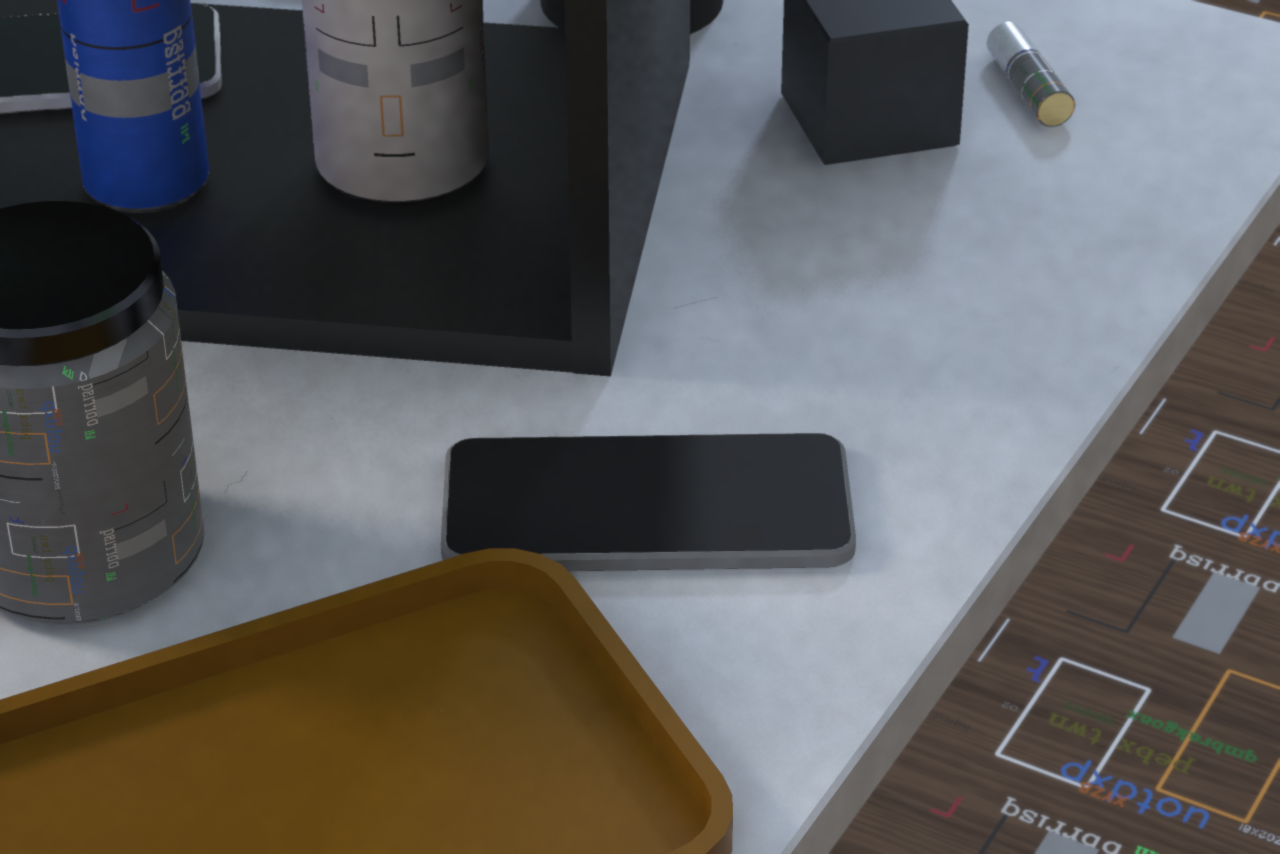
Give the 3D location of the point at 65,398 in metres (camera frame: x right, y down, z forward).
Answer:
(-0.191, -0.009, 0.960)

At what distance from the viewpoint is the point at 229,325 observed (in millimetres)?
1154

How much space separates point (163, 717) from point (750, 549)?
21.8 centimetres

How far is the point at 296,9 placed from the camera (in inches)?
54.29

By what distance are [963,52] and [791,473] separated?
26.0cm

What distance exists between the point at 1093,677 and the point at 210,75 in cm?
124.8

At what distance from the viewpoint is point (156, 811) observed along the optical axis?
94.6 cm

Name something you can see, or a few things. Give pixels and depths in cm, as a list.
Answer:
- cube (874, 75): 124.3 cm
- battery (1030, 74): 129.5 cm

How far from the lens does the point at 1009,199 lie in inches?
48.97

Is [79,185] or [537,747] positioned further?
[79,185]

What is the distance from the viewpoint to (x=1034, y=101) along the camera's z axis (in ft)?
4.219

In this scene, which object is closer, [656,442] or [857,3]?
[656,442]

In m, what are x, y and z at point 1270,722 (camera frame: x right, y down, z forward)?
(0.501, 0.235, 2.298)

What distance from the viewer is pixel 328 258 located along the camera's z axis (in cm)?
118.2

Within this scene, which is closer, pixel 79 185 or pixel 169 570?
pixel 169 570

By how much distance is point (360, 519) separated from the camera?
42.17 inches

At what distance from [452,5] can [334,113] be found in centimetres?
7.0

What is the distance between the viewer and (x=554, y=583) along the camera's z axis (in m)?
1.019
